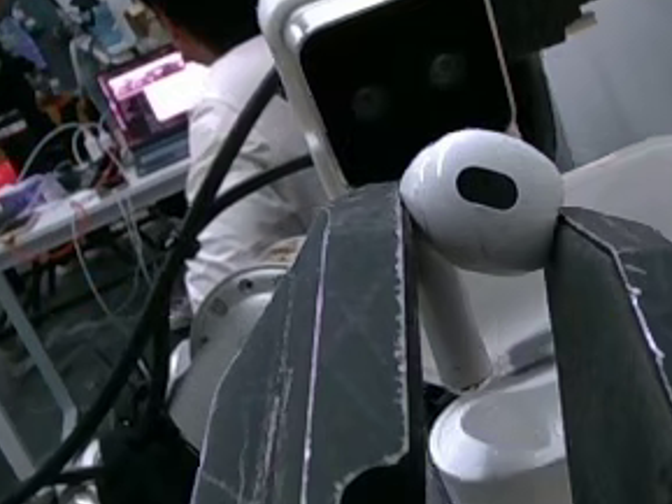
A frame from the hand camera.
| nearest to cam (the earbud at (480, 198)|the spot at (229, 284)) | The earbud at (480, 198) |
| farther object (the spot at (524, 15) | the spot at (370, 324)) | The spot at (524, 15) |
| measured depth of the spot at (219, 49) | 112.1 cm |
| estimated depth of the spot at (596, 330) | 7.7 cm |
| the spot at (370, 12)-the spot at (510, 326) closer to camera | The spot at (510, 326) |
